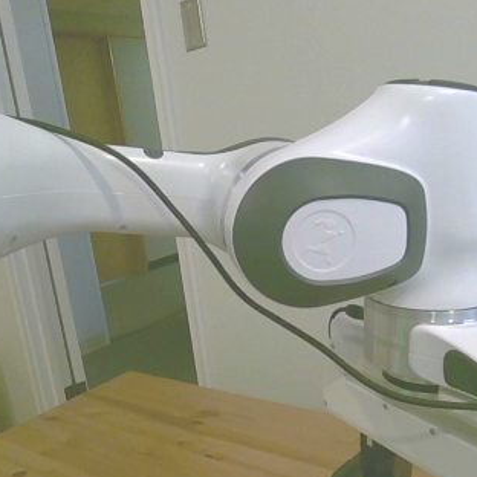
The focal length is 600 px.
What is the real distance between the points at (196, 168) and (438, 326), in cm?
19.8
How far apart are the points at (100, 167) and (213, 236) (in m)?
0.09
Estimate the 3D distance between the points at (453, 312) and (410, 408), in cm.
8.8
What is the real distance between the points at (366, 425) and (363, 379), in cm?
3.5
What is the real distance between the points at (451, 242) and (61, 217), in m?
0.25
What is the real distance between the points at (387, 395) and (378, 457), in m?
0.06
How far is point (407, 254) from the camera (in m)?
0.33
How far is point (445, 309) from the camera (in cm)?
35.5
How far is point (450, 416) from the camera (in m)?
0.38
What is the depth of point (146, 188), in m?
0.42
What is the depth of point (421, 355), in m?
0.36
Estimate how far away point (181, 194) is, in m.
0.43
